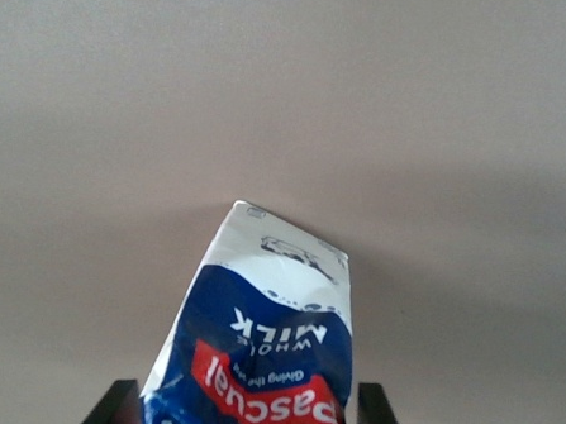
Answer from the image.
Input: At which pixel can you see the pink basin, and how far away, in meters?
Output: I can't find the pink basin in this picture.
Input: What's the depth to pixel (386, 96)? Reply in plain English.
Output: In this image, the depth of pixel (386, 96) is roughly 0.266 metres.
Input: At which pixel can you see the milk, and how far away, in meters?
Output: (262, 344), 0.158 metres
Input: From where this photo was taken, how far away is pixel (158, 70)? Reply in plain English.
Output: Relative to the camera, pixel (158, 70) sits at a depth of 0.272 metres.
